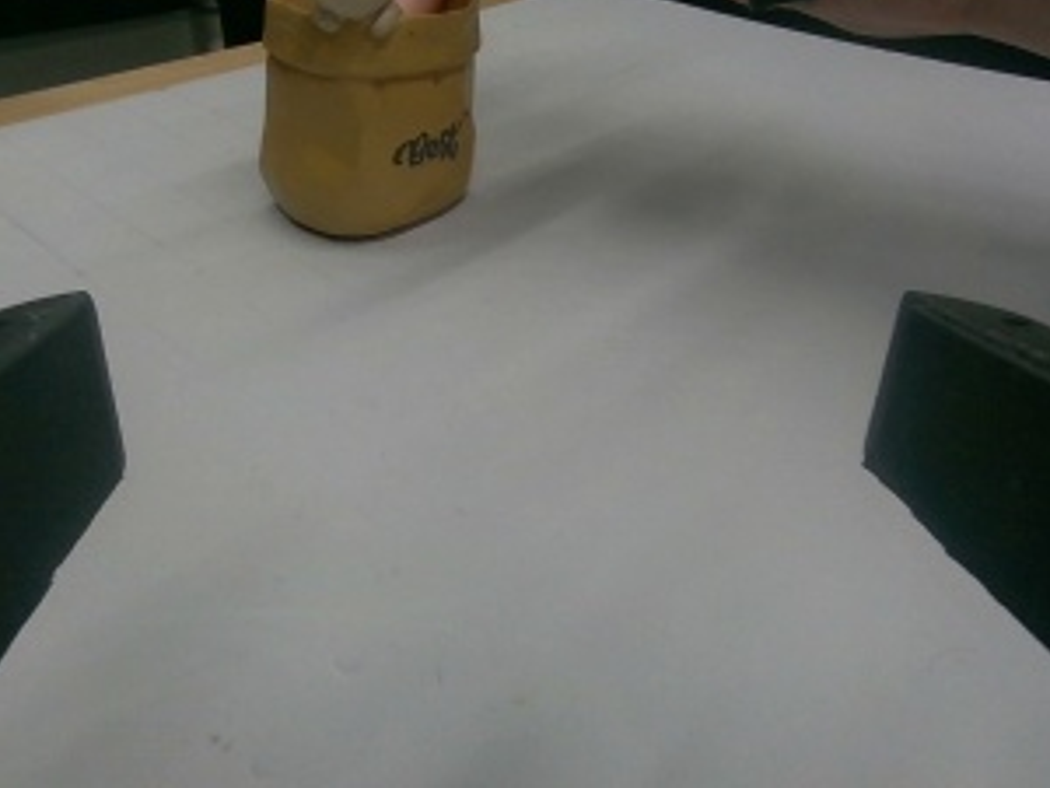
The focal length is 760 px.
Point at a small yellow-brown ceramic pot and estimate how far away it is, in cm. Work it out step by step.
Location: (369, 124)
Opposite edges: (269, 108), (472, 114)
Span in pixels = √((472 − 269)² + (114 − 108)²) = 203 px
Actual span ≈ 7.4 cm
Depth = focal length × actual span ÷ span in pixels = 760 × 7.4 ÷ 203 = 27.7 cm
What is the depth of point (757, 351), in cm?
24.3
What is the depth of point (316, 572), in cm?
17.0
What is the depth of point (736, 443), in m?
0.21
